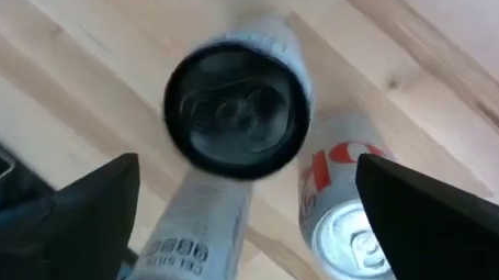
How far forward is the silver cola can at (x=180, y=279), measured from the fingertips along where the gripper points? 3.3 cm.
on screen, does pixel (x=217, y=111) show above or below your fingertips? Above.
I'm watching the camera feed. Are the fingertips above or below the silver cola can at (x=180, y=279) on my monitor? Above.
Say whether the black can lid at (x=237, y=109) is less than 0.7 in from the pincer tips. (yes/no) No.
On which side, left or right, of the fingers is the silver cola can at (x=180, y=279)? Left.
